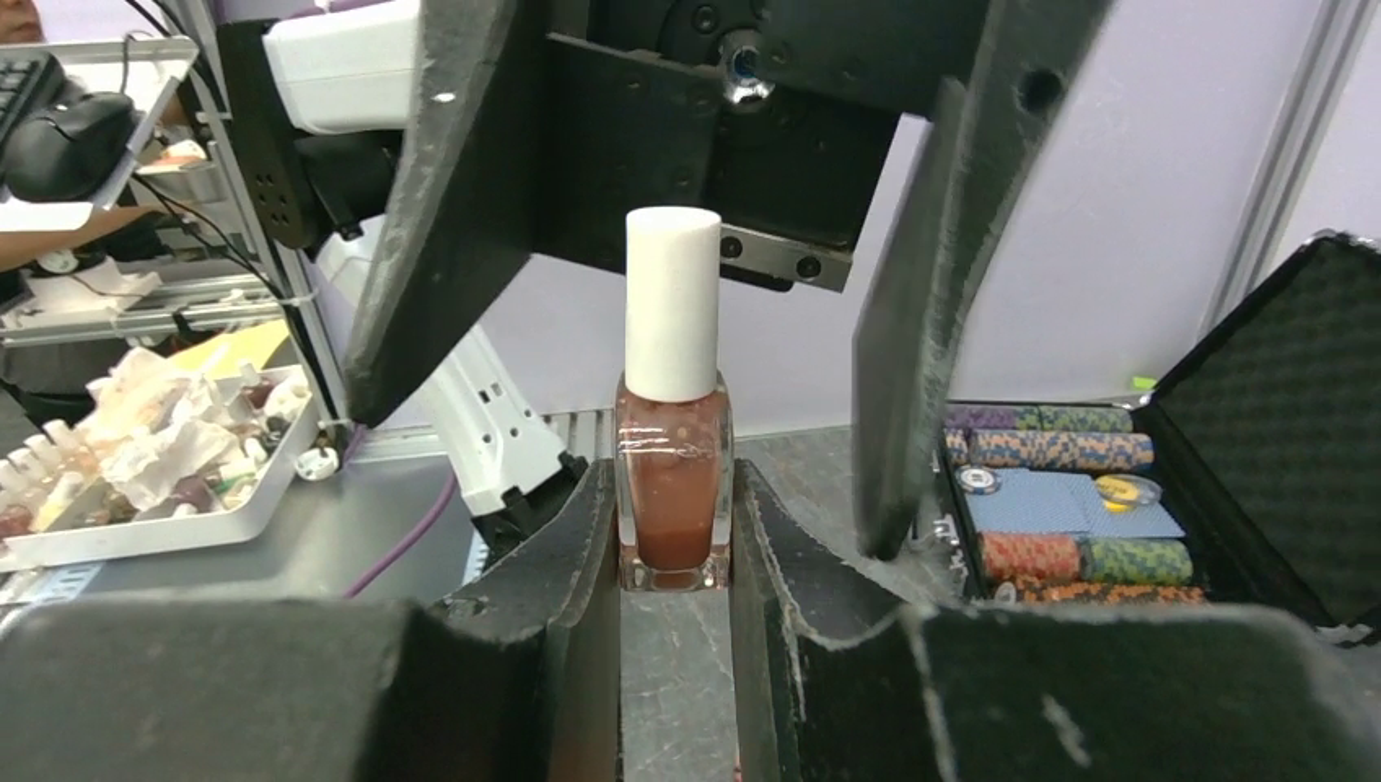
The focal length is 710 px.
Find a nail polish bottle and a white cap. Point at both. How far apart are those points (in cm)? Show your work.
Nail polish bottle: at (673, 422), depth ≈ 11.7 cm
White cap: at (673, 232), depth ≈ 10.9 cm
Difference across the image ≈ 3.0 cm
Depth difference = 11.7 - 10.9 = 0.8 cm
Distance = √(difference across the image² + depth difference²) = √(3.0² + 0.8²) = 3.1 cm
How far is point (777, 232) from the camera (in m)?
0.174
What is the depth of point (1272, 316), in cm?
60.9
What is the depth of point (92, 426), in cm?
73.8
